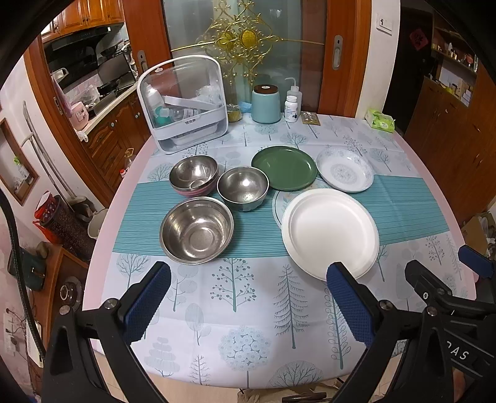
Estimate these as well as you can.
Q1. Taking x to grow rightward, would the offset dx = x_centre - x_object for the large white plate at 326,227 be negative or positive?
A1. negative

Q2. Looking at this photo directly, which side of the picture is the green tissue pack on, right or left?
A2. right

